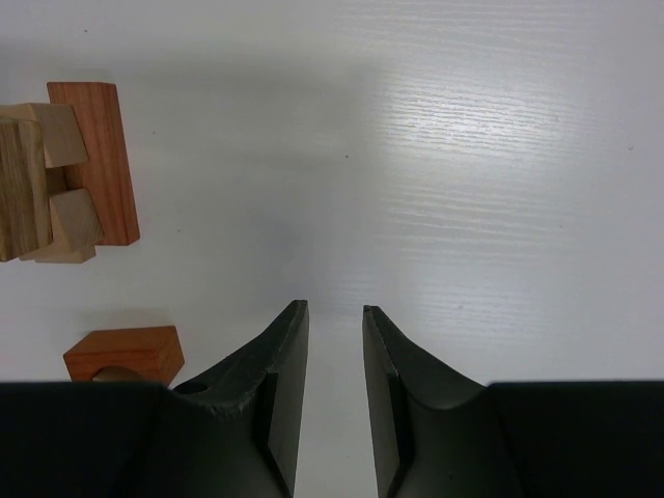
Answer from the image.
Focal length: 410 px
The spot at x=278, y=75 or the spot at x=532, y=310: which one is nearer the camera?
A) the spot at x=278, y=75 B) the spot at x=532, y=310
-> A) the spot at x=278, y=75
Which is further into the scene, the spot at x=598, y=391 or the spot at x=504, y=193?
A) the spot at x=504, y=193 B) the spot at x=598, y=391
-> A) the spot at x=504, y=193
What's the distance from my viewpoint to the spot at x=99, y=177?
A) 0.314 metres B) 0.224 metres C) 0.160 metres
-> B) 0.224 metres
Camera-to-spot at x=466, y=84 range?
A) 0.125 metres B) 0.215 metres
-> B) 0.215 metres
